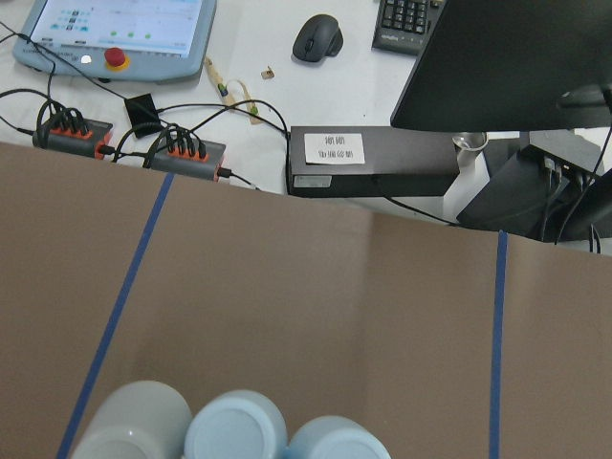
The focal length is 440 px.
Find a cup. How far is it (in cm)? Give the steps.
Position in the image: (241, 425)
Edges: (190, 424), (285, 424)
Apparent size = 285 - 190 = 95 px
True size: about 6.6 cm
Distance from the camera = focal length * true size / apparent size = 440 * 6.6 / 95 = 30.6 cm
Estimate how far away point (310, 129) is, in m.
0.610
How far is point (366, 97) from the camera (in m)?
0.726
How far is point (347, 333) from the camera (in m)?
0.464
